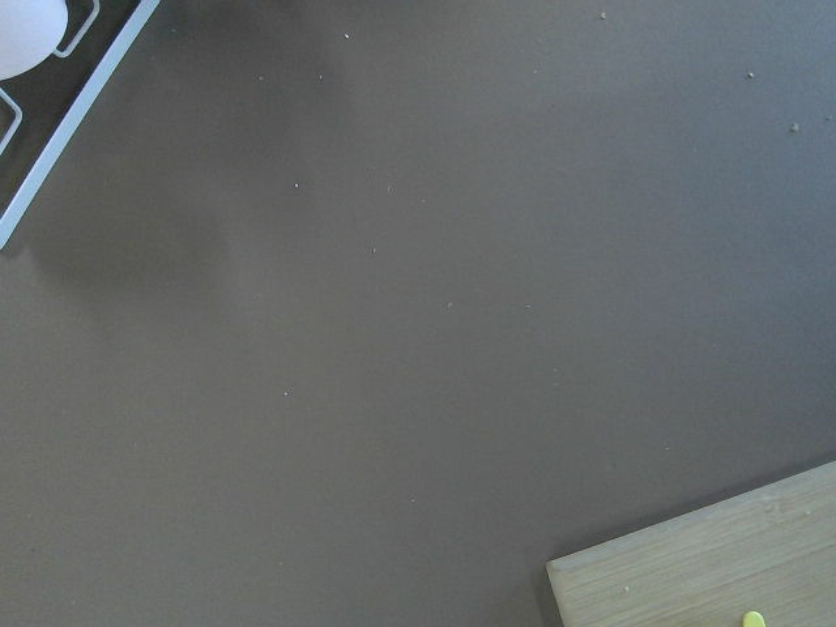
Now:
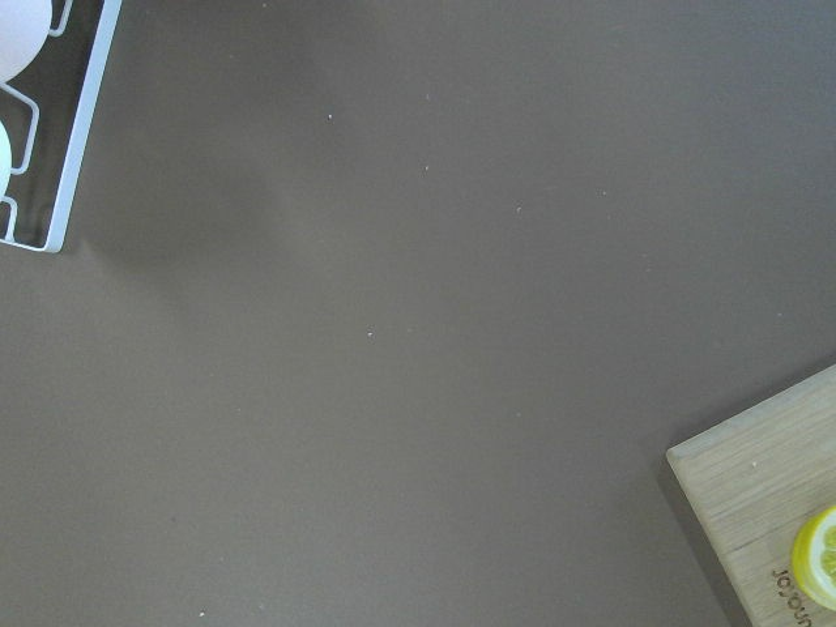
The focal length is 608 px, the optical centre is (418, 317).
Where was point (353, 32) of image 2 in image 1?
[334, 120]
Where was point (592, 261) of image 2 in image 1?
[508, 367]
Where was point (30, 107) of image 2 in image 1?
[14, 112]
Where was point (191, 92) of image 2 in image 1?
[172, 136]
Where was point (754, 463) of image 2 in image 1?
[627, 587]
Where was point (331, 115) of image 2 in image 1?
[297, 186]
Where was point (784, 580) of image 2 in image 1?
out of view
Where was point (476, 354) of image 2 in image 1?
[384, 433]
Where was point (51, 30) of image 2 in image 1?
[57, 50]
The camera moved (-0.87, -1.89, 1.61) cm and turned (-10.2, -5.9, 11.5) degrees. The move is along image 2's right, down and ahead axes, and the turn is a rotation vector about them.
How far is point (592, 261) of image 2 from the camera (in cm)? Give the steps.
In image 1: (508, 367)
Lens distortion: small
With the camera's turn undone = (508, 367) rotated by (10.2, 5.9, -11.5) degrees = (571, 233)
Shift in y = 233 - 261 = -28 px
Pixels from centre = 233 - 317 = -84 px
Depth = (focal length · move down - pixels from centre · move ahead) / shift = (608 · (-1.89) - (-84) · 1.61) / (-28) = (-1149.12 - (-135.24)) / (-28) = -1013.88 / (-28) = 36.2 cm
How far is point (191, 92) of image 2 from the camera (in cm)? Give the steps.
In image 1: (172, 136)
Lens distortion: small
With the camera's turn undone = (172, 136) rotated by (10.2, 5.9, -11.5) degrees = (187, 71)
Shift in y = 71 - 92 = -21 px
Pixels from centre = 71 - 317 = -246 px
Depth = (focal length · move down - pixels from centre · move ahead) / shift = (608 · (-1.89) - (-246) · 1.61) / (-21) = (-1149.12 - (-396.06)) / (-21) = -753.06 / (-21) = 35.9 cm
